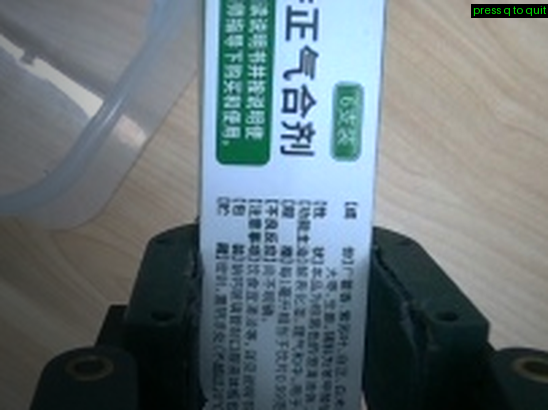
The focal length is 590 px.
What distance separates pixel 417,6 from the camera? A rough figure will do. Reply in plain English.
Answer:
Along the camera's viewing axis, pixel 417,6 is 33cm out.
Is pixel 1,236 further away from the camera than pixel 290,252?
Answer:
Yes
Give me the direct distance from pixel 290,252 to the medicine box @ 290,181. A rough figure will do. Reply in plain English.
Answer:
The real-world distance between pixel 290,252 and the medicine box @ 290,181 is approximately 1cm.
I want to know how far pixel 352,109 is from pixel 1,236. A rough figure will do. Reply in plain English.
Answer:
Measured point to point, pixel 352,109 and pixel 1,236 are 23cm apart.
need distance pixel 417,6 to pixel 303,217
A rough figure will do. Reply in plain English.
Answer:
Pixel 417,6 and pixel 303,217 are 26cm apart.
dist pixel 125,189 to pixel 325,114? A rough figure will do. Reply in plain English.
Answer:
Pixel 325,114 lies at a distance from pixel 125,189 of about 21cm.
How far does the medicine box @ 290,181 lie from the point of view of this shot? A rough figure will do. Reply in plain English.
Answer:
The camera sees the medicine box @ 290,181 at a depth of 9cm.
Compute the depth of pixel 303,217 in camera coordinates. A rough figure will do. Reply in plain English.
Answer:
The estimated depth of pixel 303,217 from the camera is 9cm.
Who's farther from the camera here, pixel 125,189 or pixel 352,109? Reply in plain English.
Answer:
Of the pair pixel 125,189 and pixel 352,109, the one farther out is pixel 125,189.
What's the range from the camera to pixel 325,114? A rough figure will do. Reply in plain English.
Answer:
The camera is separated from pixel 325,114 by 9cm.
